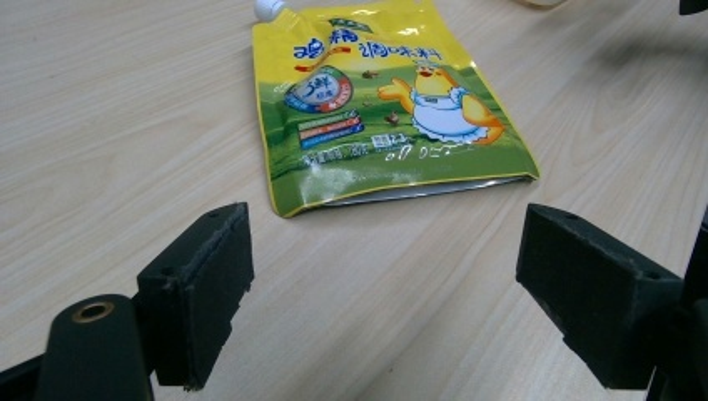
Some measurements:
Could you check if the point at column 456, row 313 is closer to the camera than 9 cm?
No.
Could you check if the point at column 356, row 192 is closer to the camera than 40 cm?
Yes.
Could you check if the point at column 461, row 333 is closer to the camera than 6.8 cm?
No.
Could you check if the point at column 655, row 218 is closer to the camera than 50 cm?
Yes.
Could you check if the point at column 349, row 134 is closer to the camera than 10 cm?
No.
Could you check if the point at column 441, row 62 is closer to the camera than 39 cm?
Yes.
